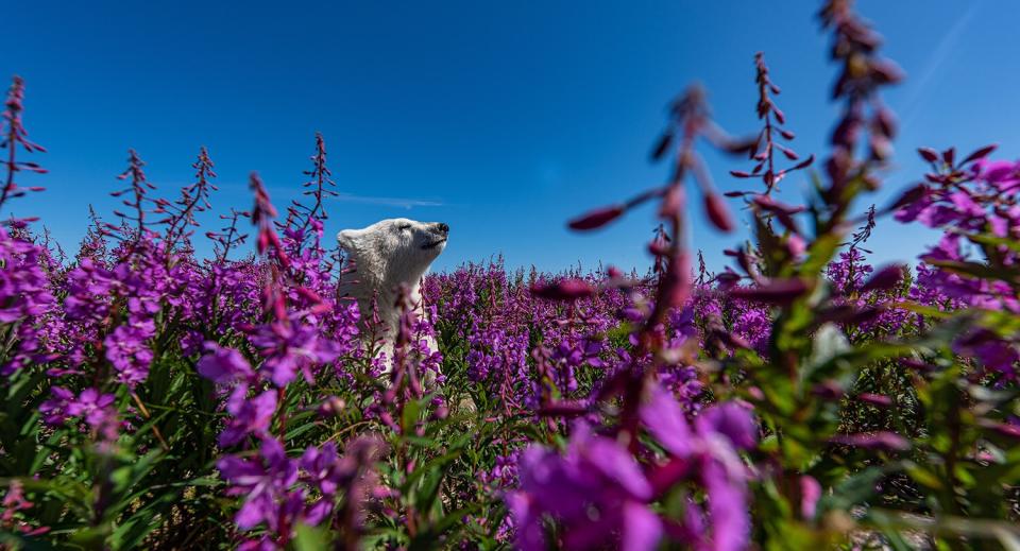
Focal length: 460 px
[INFO] the white polar bear @ (390, 268) observed depth (m): 2.54
[INFO] the surface at (777, 147) distance from viewpoint (m): 0.84
[INFO] the surface at (736, 431) z-depth (m): 0.46
[INFO] measured distance the surface at (736, 431) to the white polar bear @ (390, 268) (m): 2.28
[INFO] distance from camera to the surface at (370, 288) (m): 2.46
[INFO] distance from the surface at (777, 147) to the surface at (370, 288) (m): 2.06
